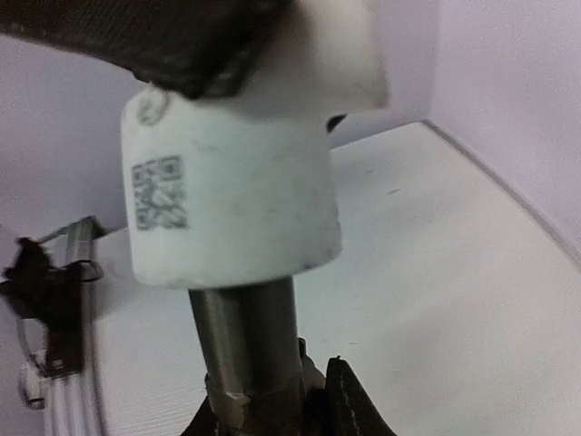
1. Next, the distance between the spot at pixel (392, 405) and the spot at pixel (378, 342).
[A] 11 centimeters
[B] 8 centimeters
[C] 4 centimeters
[D] 5 centimeters
B
2. Next, the distance between the spot at pixel (93, 299) and the spot at pixel (111, 388).
[A] 31 centimeters
[B] 9 centimeters
[C] 16 centimeters
[D] 5 centimeters
C
3. Next, the distance between the spot at pixel (463, 43) and the spot at pixel (41, 380).
[A] 151 centimeters
[B] 95 centimeters
B
